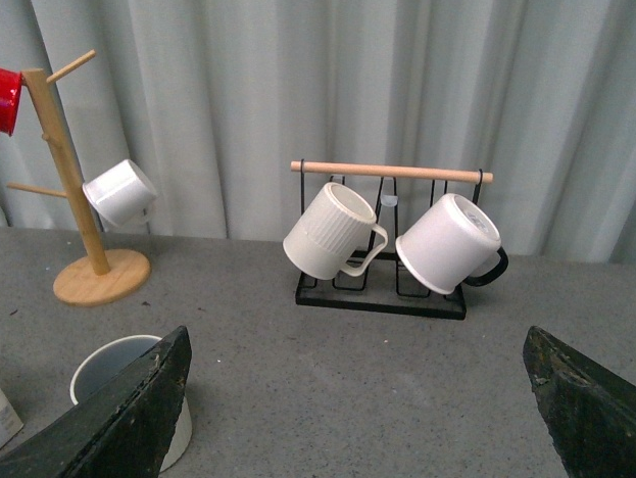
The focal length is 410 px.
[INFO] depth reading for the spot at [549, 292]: 57.5cm.
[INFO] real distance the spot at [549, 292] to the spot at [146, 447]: 61.7cm.
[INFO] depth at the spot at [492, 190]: 65.4cm.
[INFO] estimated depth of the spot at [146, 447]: 7.7cm.
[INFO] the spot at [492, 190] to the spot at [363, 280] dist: 26.6cm.
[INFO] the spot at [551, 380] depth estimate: 8.8cm.
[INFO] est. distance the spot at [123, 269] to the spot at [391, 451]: 45.6cm.
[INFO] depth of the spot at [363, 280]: 57.7cm.
